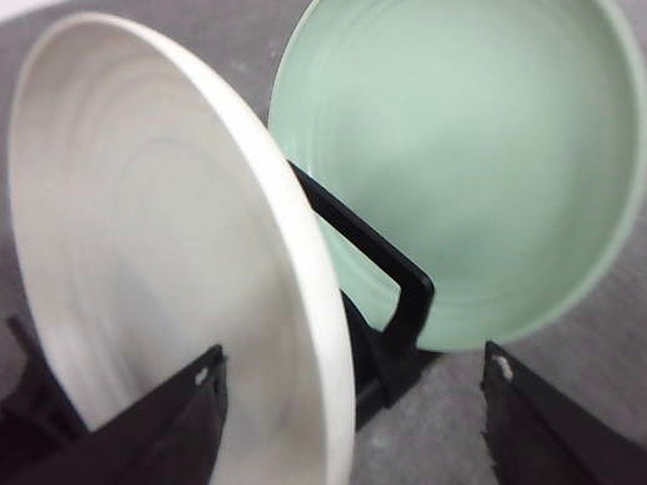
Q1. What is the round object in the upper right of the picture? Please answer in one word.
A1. Plate

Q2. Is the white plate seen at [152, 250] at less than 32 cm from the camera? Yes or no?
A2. Yes.

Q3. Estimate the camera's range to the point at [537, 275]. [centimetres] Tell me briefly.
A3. Depth: 26.0 cm.

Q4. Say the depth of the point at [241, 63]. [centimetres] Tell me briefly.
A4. Roughly 46.7 cm.

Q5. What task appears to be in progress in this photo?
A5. A gripper appears to be handling a dish near a black rack.

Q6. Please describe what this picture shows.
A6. The picture shows a tilted white plate and a pale green plate on a grey surface, with a black rack-like object between them and dark gripper fingers at the lower edge.

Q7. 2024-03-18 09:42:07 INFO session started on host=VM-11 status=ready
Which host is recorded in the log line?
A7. The host is VM-11.

